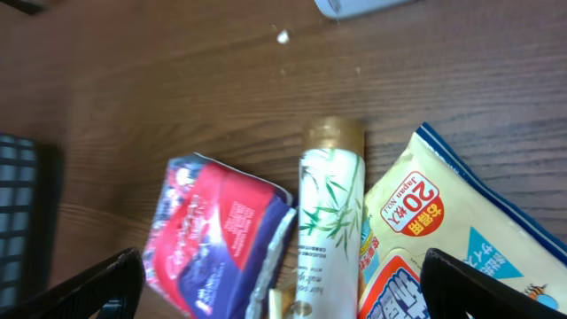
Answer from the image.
<question>what sideways move puts the gripper in line with the gold cap? Use centimetres. Roughly is fine. Tell me briefly.</question>
<answer>It comes to 4 centimeters to the right.</answer>
<question>Please estimate how far the gold cap lies ahead of the gripper tips along its pointing axis. Use centimetres. Roughly is fine. Tell me briefly.</question>
<answer>12 centimeters.</answer>
